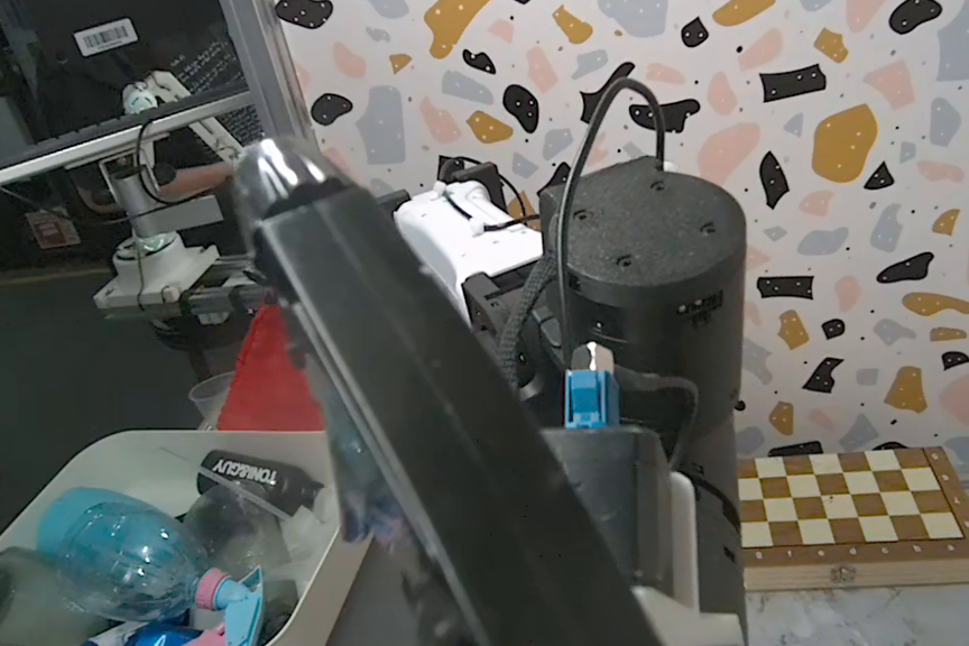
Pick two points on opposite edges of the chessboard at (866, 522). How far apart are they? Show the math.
True size ≈ 11.9 cm
Edges: (863, 451), (869, 585)
Size in pixels = √((869 − 863)² + (585 − 451)²) = 134 px
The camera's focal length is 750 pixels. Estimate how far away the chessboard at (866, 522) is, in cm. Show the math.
Depth = focal length × true size / size in pixels = 750 × 11.9 / 134 = 66.6 cm
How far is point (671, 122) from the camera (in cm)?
66.2
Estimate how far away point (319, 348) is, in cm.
7.7
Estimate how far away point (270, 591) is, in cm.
66.8
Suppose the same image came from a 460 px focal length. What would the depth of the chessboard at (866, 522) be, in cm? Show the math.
Depth = focal length × true size / size in pixels = 460 × 11.9 / 134 = 40.9 cm
